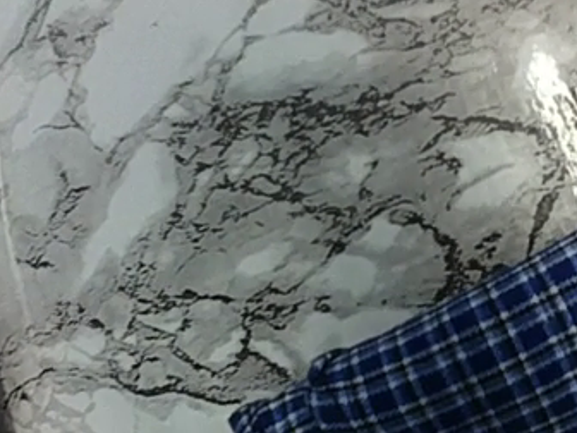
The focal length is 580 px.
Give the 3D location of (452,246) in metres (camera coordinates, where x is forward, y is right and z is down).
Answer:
(0.110, 0.032, 0.006)

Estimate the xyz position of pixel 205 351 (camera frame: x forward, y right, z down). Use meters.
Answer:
(0.132, -0.020, 0.031)

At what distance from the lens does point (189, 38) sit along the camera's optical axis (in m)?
0.142

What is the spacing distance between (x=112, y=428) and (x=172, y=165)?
0.070 meters

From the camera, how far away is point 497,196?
108 mm

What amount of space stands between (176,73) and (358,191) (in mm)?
58

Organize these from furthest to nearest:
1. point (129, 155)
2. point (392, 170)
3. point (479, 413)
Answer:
point (129, 155), point (392, 170), point (479, 413)

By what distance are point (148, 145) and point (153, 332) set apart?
0.046 metres

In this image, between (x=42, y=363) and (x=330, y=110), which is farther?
(x=42, y=363)

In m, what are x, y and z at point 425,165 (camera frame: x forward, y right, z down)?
(0.114, 0.027, -0.010)

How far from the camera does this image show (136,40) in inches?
5.90

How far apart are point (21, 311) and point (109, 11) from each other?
9.0 centimetres

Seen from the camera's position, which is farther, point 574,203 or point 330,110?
point 330,110

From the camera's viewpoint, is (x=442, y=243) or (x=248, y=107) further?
(x=248, y=107)

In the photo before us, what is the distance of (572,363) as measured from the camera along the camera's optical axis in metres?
0.091

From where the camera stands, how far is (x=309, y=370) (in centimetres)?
12.0

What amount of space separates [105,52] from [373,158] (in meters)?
0.085

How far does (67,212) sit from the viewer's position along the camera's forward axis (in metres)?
0.154

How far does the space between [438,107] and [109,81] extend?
90 mm

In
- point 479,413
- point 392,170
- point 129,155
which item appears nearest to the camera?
point 479,413

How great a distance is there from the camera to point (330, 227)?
0.121 meters

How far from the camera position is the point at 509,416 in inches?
3.71

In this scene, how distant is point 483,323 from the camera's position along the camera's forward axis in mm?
98
